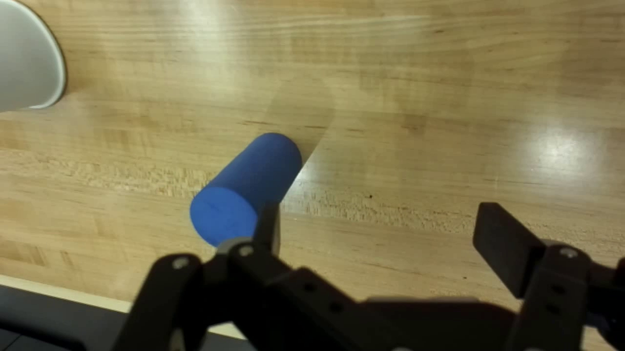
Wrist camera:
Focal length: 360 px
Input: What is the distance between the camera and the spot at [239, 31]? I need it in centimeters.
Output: around 20.9 cm
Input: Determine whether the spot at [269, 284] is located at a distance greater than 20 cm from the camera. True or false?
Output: false
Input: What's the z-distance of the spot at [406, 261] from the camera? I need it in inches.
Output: around 9.6 in
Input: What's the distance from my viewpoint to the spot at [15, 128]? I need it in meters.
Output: around 0.288 m
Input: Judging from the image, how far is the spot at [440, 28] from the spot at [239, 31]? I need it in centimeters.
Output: around 11.1 cm
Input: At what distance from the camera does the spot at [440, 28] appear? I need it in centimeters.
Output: around 18.3 cm
